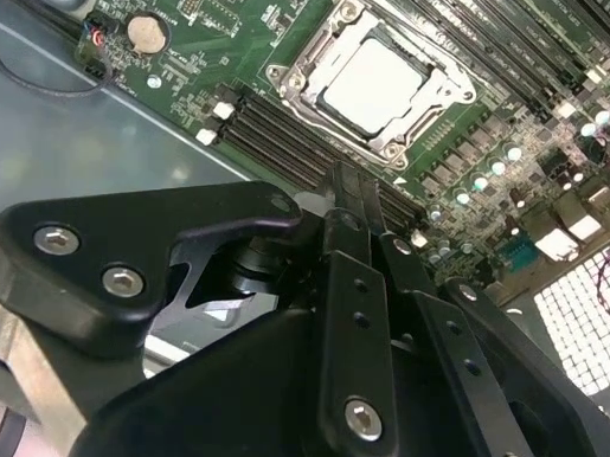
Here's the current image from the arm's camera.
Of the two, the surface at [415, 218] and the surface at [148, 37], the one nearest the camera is the surface at [148, 37].
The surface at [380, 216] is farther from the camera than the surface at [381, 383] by 2.7 inches.
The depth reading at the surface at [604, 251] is 10.8 inches.
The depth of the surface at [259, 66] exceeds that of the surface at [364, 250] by 5.8 inches.
